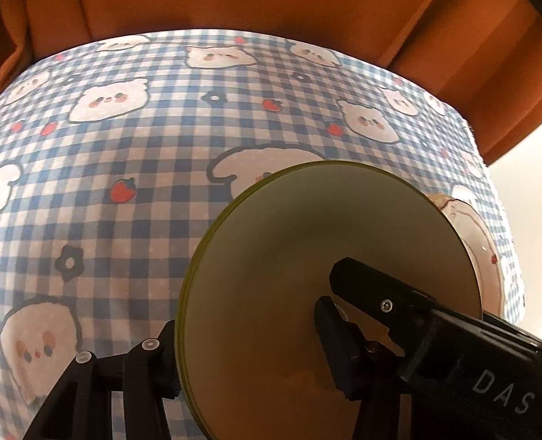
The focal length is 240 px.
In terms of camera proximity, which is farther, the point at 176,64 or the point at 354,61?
the point at 354,61

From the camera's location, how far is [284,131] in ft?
0.777

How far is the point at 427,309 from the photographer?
0.207 feet

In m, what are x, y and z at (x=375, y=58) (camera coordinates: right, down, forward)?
(0.224, -0.347, 0.384)

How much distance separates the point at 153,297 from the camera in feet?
0.458

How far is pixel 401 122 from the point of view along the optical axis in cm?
33.4

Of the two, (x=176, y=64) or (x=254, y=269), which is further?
(x=176, y=64)

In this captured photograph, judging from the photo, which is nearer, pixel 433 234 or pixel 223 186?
pixel 433 234

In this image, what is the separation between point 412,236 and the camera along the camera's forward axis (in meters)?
0.101

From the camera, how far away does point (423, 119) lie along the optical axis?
38.0 cm

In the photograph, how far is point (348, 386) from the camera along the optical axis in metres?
0.063

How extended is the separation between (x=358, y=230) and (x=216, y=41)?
0.375m

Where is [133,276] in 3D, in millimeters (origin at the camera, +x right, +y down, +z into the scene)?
(-94, 38, 141)

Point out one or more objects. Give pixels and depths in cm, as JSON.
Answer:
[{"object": "cloth", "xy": [142, 160], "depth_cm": 18.0}, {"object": "bowls", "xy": [297, 276], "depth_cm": 11.4}]

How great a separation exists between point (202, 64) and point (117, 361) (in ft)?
1.088

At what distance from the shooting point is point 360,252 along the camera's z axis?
116 millimetres

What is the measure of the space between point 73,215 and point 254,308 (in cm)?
16.3

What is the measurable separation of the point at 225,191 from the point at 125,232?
0.085m
